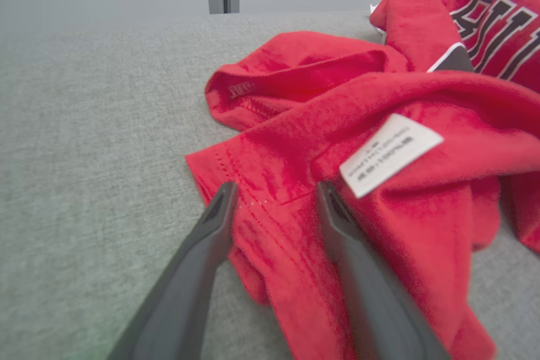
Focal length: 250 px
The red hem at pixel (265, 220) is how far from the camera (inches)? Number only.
3.7
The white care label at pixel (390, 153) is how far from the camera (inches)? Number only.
3.1
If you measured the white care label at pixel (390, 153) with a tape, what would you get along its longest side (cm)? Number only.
3.0
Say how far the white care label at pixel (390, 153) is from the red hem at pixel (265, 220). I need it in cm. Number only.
5.1
